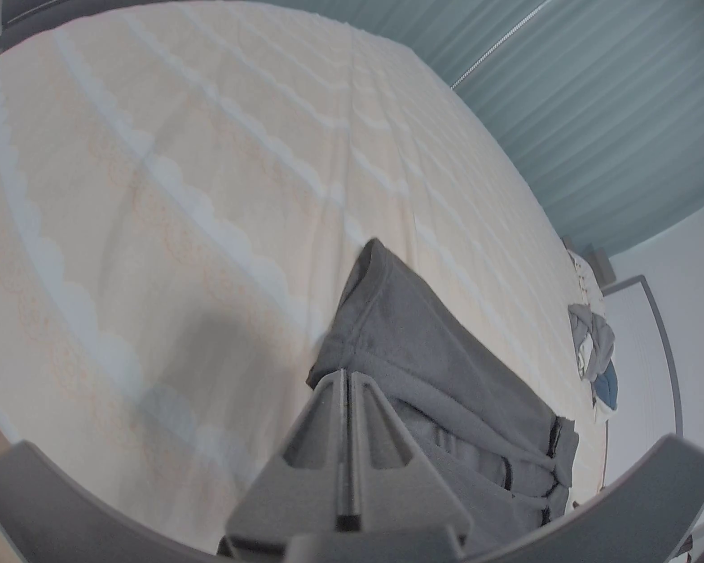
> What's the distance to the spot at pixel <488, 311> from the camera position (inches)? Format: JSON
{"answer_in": 9.6}
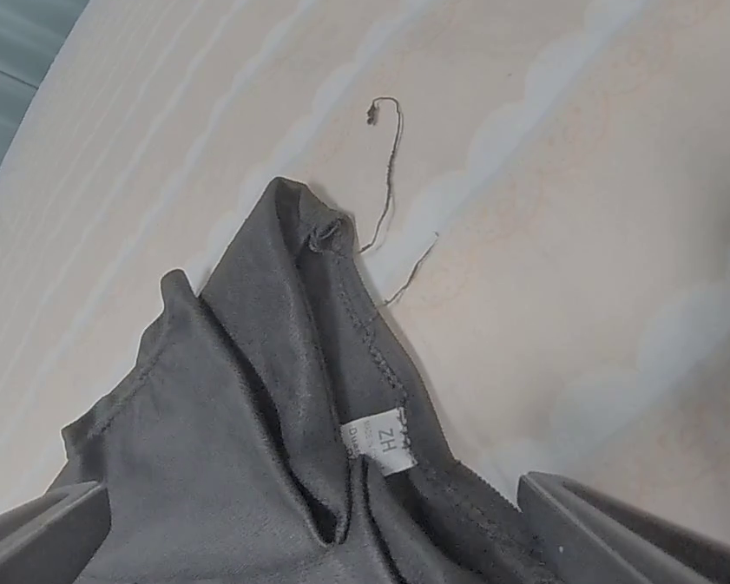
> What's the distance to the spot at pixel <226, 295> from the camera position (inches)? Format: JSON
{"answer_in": 7.0}
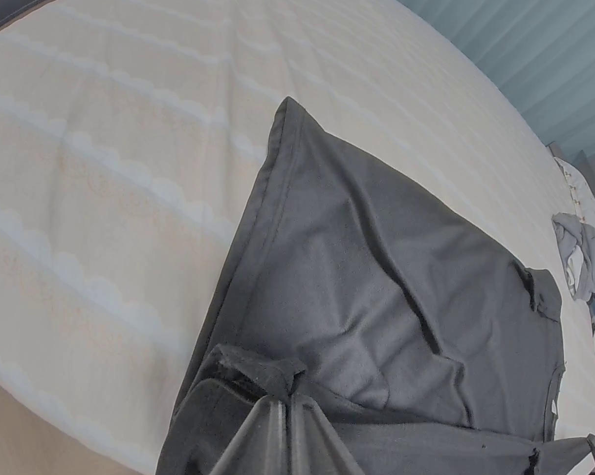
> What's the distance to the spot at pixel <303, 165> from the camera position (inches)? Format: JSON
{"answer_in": 7.9}
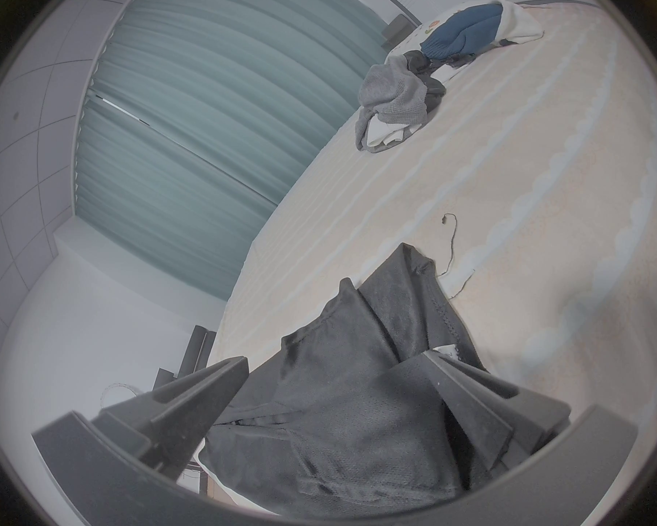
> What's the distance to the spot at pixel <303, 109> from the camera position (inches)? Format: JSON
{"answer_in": 42.7}
